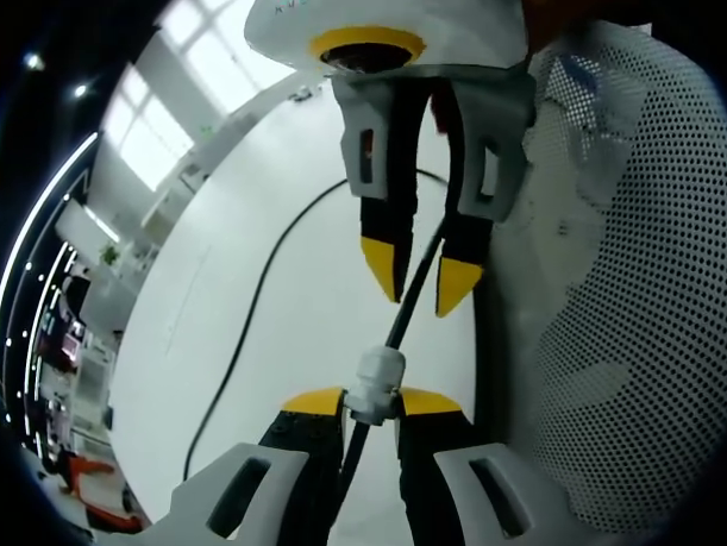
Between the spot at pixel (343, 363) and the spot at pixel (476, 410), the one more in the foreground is the spot at pixel (476, 410).
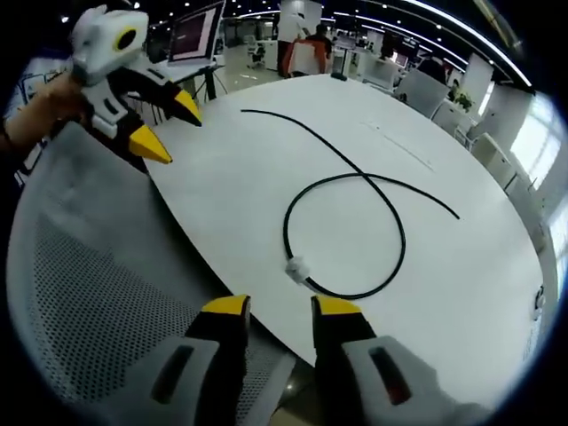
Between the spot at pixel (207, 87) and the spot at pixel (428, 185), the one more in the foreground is the spot at pixel (428, 185).
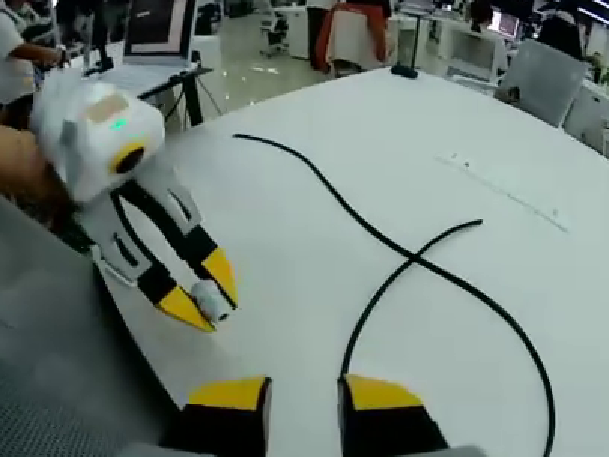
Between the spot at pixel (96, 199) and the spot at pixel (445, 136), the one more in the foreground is the spot at pixel (96, 199).
